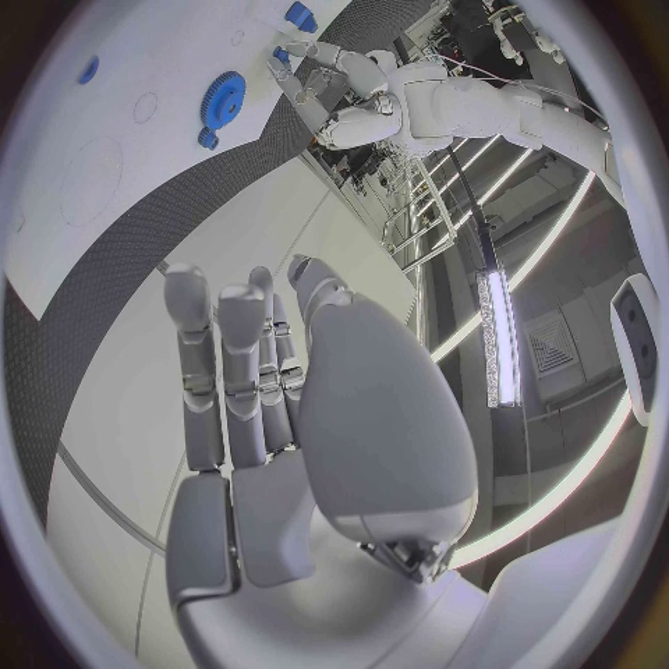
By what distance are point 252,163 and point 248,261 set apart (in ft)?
2.058

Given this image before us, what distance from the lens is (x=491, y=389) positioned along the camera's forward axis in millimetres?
428

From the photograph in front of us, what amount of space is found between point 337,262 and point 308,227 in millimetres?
231

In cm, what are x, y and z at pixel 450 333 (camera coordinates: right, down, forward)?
(136.9, -0.1, 183.3)

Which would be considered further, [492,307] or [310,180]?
[310,180]

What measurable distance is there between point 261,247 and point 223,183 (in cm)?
66.8

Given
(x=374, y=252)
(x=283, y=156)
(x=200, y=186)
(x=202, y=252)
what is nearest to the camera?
(x=200, y=186)

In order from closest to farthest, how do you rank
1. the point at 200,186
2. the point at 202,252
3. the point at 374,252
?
the point at 200,186, the point at 202,252, the point at 374,252

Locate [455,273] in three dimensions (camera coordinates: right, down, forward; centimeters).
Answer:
(157.2, -59.7, 196.9)

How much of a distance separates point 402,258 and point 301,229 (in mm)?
1746

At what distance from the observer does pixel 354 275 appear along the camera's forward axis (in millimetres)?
1101

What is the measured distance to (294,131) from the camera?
14.93 inches

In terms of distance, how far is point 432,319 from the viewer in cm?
208.0

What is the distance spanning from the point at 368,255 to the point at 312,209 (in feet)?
1.328

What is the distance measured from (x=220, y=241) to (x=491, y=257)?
1.187m

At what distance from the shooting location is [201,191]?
0.230 metres

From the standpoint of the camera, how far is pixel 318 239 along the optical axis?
1002 mm

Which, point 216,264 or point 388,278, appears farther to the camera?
point 388,278

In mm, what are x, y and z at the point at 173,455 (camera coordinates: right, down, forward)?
(-973, 611, 850)

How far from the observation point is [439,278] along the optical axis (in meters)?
2.148

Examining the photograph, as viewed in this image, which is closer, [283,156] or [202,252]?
[283,156]

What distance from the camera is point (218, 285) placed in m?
0.859

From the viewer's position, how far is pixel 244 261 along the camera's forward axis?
2.949ft
